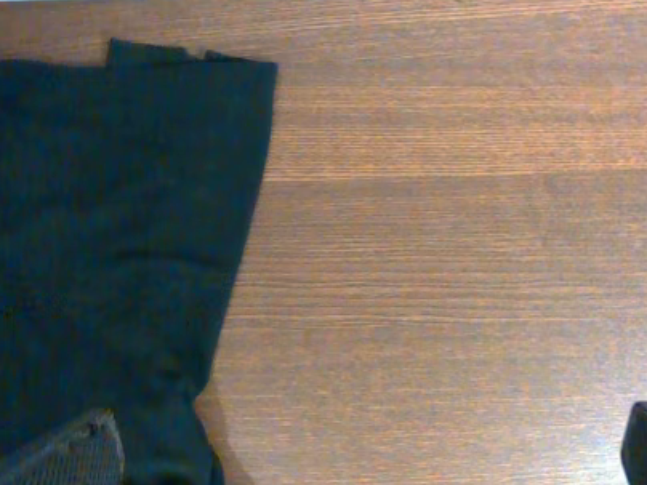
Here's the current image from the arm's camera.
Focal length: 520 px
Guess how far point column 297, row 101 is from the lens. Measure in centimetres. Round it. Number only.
39
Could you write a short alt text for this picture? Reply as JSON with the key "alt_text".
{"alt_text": "A dark piece of cloth lying on the left side of a brown wood-grain surface"}
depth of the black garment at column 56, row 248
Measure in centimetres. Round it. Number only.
38
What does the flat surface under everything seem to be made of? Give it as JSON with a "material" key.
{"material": "wood or wood-look laminate"}
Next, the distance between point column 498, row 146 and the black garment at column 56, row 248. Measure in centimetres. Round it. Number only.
32
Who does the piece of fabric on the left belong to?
Can't tell from the photo.
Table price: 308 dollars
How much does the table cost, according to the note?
308 dollars
